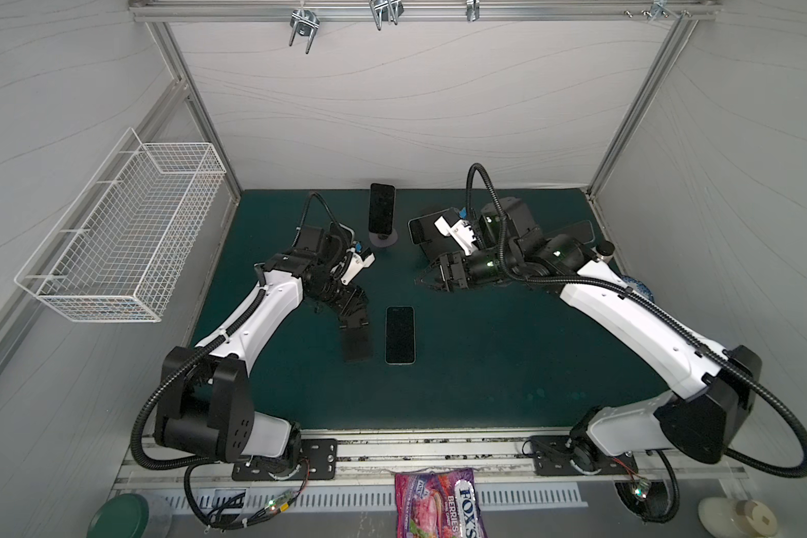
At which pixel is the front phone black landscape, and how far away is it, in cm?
(402, 340), 90.0 cm
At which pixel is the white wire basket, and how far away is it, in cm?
(124, 249), 69.9 cm
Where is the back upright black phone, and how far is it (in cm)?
(381, 205), 105.5 cm
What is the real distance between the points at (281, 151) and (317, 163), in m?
0.115
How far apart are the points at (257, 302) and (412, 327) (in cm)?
48.8
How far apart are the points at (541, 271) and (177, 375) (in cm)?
46.6
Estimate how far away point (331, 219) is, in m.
0.796
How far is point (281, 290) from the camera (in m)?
0.562
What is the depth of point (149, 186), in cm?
79.5
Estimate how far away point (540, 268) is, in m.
0.528
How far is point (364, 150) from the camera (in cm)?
113.7
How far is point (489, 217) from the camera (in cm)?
57.3
